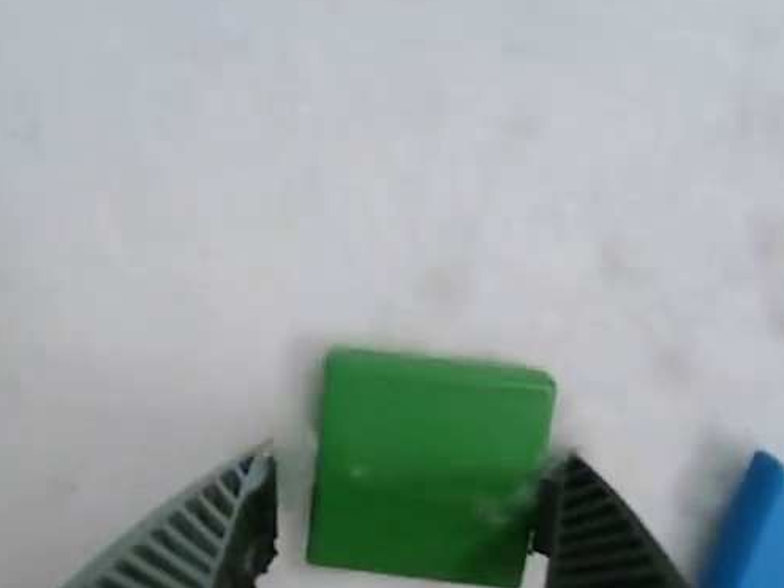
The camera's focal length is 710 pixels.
If the blue triangle is the target, which direction of camera turn would correct the aim, right or left? Answer in JSON. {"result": "right"}
If the blue triangle had been mistakenly moved to exactly where the green square is, which way would it need to go back in the image, left or right? Answer in JSON. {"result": "right"}
In pixel coordinates with the origin at the top-left and y increasing downward, which has the smaller y value: the green square or the blue triangle? Answer in JSON. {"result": "the green square"}
